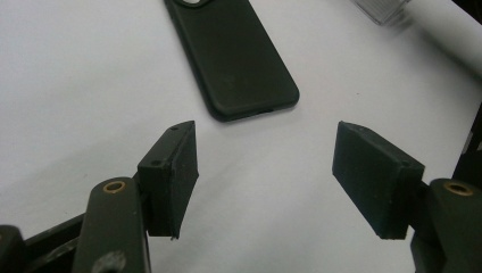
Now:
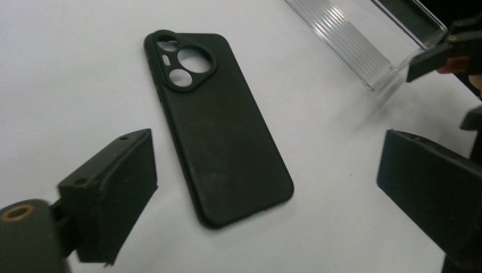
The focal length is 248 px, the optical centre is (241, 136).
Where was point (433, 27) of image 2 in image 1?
out of view
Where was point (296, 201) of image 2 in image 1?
[302, 109]
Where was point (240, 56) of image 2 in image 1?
out of view
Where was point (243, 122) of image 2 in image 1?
[250, 35]
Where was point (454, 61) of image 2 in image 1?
out of view
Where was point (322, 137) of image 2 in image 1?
[329, 59]
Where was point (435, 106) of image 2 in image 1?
[453, 43]
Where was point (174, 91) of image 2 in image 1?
[184, 7]
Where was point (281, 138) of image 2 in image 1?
[288, 56]
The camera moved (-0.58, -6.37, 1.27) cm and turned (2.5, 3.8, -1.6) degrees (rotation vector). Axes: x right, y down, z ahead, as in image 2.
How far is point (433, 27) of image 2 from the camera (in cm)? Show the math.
Same point in image 1: out of view, so can't triangulate
Depth by eye ≈ 30.6 cm
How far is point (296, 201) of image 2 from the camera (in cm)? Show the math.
Same point in image 1: (302, 109)
Lens distortion: small
With the camera's turn undone = (302, 109) rotated by (-2.5, -3.8, 1.6) degrees = (285, 122)
Shift in y = 122 - 201 = -79 px
Pixels from centre = 122 - 136 = -14 px
Depth = (focal length * move down - pixels from centre * move ahead) / shift = (248 * (-6.37) - (-14) * 1.27) / (-79) = (-1579.76 - (-17.78)) / (-79) = -1561.98 / (-79) = 19.8 cm
